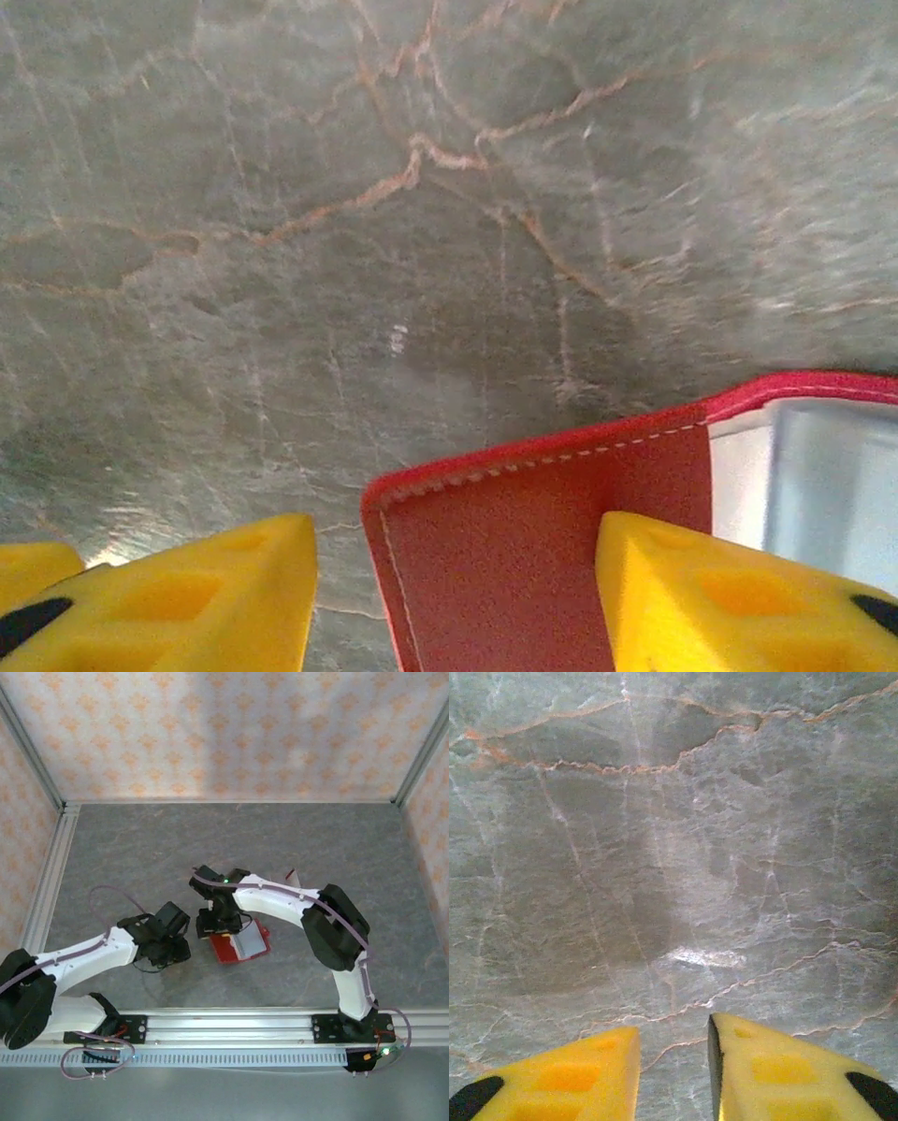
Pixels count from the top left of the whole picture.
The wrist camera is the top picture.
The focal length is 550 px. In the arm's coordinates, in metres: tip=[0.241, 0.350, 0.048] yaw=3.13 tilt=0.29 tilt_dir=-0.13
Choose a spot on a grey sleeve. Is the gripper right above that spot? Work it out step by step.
Grey sleeve: at (828, 478)
Where the gripper would land: (463, 521)
Offset right in the image ~ 0.063 m
Offset up in the image ~ 0.003 m
Image right, in the arm's axes = (cos(yaw), sin(yaw)) = (cos(3.13), sin(3.13)) = (-1.000, 0.012)
Image up, in the arm's axes = (-sin(yaw), cos(yaw)) = (-0.012, -1.000)
Move = offset right * image right + offset up * image up = 0.063 * (-1.000, 0.012) + 0.003 * (-0.012, -1.000) = (-0.063, -0.002) m
Target = tip + move = (0.241, 0.350) + (-0.063, -0.002) = (0.178, 0.348) m
Distance to move = sqrt((-0.063)**2 + (-0.002)**2) = 0.063 m
Lined up (within 0.02 m)? 0.063 >= 0.02, so no
